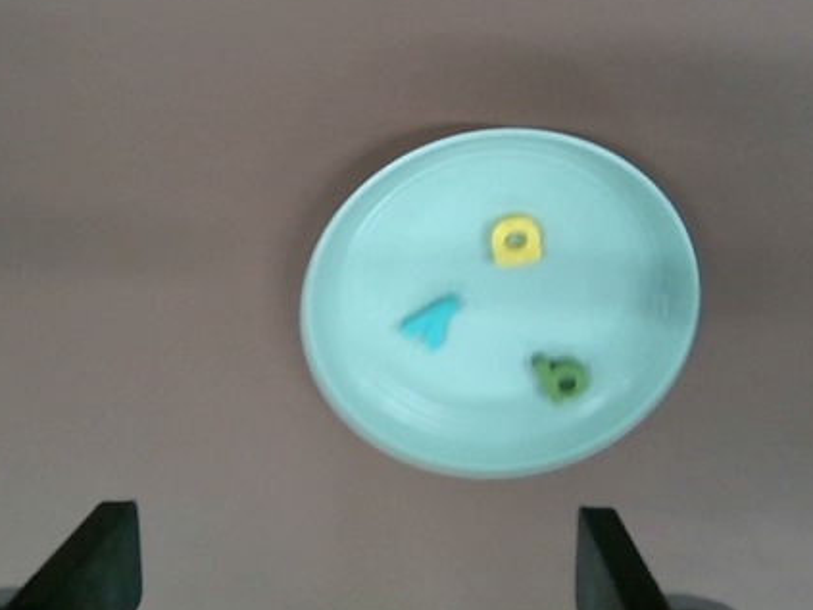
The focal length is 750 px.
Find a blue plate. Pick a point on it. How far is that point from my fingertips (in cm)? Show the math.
Where the fingertips would meet: at (365, 522), depth: about 16.4 cm
Blue plate: at (475, 355), depth: about 40.7 cm
Forward = object depth - fingertip depth = 40.7 - 16.4 = 24.3 cm
Right of the fingertips: about 4.4 cm
Down from the fingertips: about -0.3 cm
Straight-line distance = sqrt(forward^2 + right^2 + down^2) = sqrt(24.3^2 + 4.4^2 + (-0.3)^2) = 24.7 cm
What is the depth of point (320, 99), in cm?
35.1
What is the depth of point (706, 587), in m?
0.49
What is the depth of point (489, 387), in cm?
41.6
